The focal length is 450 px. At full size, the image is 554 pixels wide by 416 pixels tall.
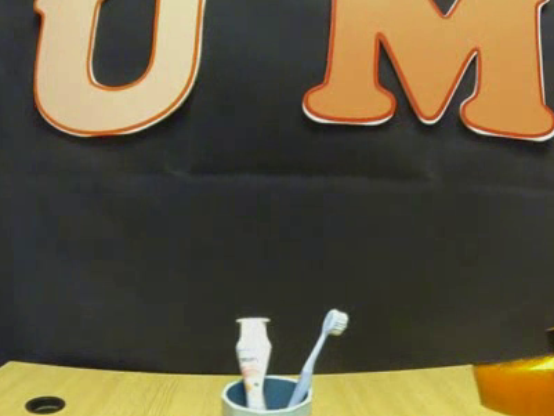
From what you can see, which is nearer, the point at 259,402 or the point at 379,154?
the point at 259,402

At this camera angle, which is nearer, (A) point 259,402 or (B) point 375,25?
(A) point 259,402

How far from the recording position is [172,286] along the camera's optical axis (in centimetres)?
61.3

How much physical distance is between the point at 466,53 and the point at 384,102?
0.537ft

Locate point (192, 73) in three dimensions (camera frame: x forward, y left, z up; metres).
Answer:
(0.589, 0.118, 0.216)

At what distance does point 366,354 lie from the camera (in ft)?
2.035

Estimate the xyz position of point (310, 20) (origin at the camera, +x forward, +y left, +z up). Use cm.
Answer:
(58.6, -4.3, 31.0)

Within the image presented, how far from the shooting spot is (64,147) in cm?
60.3

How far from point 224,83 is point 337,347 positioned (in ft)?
1.515

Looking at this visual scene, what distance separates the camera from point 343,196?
607 millimetres

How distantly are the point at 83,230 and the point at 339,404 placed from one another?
454 millimetres

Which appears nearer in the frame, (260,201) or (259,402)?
(259,402)

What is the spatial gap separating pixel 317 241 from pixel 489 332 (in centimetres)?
32.9

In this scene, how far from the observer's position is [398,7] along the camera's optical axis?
0.578 metres

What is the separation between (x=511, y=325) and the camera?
61.8 centimetres

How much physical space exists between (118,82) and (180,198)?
0.713ft

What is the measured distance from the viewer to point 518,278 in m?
0.614

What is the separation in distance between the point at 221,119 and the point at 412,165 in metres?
0.275

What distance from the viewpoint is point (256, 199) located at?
1.988ft

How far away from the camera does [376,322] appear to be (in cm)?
61.7

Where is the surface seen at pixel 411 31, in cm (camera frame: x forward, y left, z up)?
(58.1, -18.9, 30.0)
